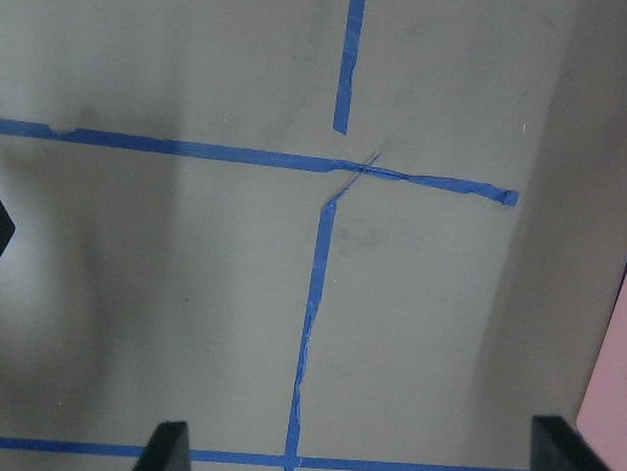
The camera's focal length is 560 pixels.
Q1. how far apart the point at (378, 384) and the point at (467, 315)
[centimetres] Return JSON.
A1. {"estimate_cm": 8.7}

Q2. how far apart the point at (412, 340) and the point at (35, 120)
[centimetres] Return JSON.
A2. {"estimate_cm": 30.5}

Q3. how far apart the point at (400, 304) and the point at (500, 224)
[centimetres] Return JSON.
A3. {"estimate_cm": 9.4}

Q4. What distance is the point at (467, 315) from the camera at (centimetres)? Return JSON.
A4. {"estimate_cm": 42.7}

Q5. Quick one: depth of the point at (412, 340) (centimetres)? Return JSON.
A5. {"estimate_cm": 42.9}

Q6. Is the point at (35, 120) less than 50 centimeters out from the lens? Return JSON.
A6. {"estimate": true}

